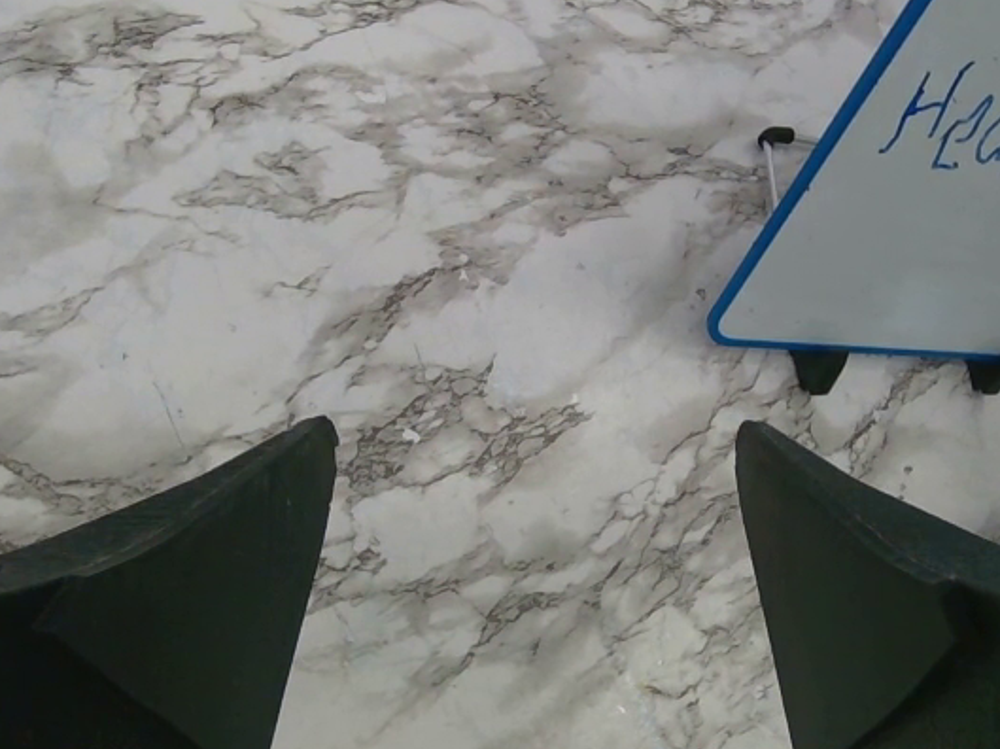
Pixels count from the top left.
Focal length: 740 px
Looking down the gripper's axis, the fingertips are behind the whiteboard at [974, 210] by 0.195 m.
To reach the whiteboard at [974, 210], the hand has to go right.
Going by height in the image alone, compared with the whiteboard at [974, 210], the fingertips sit lower.
